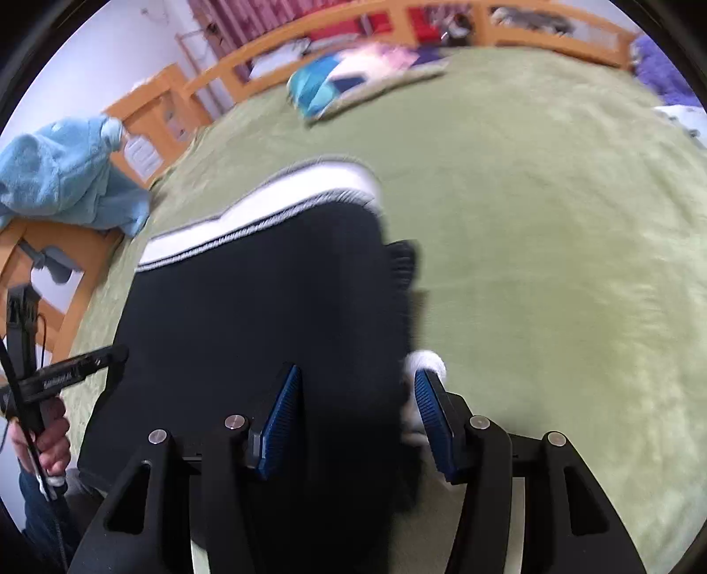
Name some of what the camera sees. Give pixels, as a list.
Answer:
- wooden rail (146, 115)
- white drawstring (427, 360)
- blue towel (66, 177)

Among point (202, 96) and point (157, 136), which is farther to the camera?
point (202, 96)

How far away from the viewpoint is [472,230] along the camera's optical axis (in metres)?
0.21

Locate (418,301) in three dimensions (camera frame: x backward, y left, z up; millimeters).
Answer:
(-191, -42, 0)

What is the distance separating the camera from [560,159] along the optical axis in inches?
8.75

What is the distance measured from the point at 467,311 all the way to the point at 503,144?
23.9 cm

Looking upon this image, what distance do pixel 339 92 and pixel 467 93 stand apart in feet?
0.78

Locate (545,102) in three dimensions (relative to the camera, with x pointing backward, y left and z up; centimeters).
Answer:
(-29.9, -33.2, 35.5)

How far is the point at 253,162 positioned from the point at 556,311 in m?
0.51

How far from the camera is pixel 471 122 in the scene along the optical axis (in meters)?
0.30

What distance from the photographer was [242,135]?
0.59 metres

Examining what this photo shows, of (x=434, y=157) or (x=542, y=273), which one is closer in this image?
(x=542, y=273)

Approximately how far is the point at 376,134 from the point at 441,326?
31.0 cm

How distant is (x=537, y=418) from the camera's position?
4.95 inches

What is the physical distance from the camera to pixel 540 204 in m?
0.20

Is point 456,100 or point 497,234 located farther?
point 456,100

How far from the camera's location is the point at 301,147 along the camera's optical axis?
0.40 meters

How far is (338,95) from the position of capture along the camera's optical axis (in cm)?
40.2
